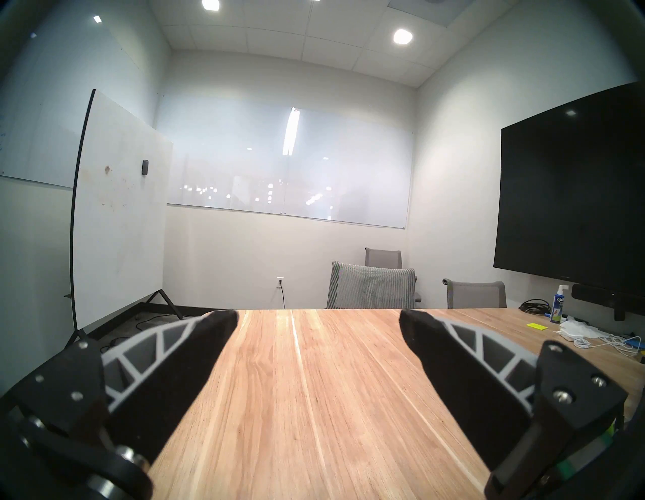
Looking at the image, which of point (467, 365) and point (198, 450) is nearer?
point (467, 365)

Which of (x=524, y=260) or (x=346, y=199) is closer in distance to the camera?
(x=524, y=260)

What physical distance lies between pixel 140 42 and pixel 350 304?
2913 millimetres

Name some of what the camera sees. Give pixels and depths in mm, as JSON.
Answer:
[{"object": "spray bottle", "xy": [558, 307], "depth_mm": 918}]

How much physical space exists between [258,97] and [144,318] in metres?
2.679

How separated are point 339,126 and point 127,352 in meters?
3.092

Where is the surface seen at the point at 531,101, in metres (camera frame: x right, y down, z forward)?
(1.446, -1.011, 1.363)

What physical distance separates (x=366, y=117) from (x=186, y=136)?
6.811 feet

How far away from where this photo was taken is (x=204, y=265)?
263.3 cm

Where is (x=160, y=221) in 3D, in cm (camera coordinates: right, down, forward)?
(-157.4, -26.8, 227.1)

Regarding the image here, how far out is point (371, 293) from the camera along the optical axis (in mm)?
1299

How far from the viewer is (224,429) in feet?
1.099

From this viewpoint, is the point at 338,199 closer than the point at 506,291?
No

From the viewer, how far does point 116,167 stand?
1.511m

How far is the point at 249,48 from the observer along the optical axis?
2.423 m

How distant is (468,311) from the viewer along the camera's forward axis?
116.1 cm

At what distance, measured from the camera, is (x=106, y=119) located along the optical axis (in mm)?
1299

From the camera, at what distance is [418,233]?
8.962ft
